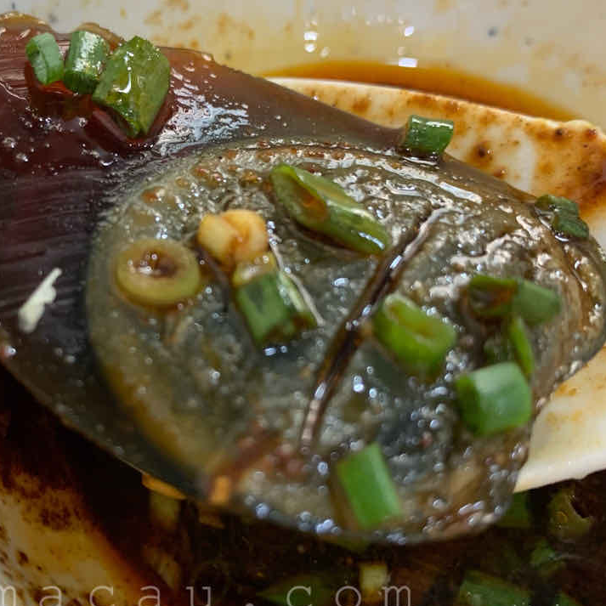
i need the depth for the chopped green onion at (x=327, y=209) The chopped green onion at (x=327, y=209) has a depth from the camera of 9.2 centimeters.
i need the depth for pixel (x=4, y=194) Pixel (x=4, y=194) has a depth from the camera of 9.7 centimeters.
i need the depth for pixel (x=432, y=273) Pixel (x=432, y=273) has a depth from the camera of 9.2 centimeters.
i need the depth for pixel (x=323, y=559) Pixel (x=323, y=559) has a depth from the camera of 12.0 centimeters.
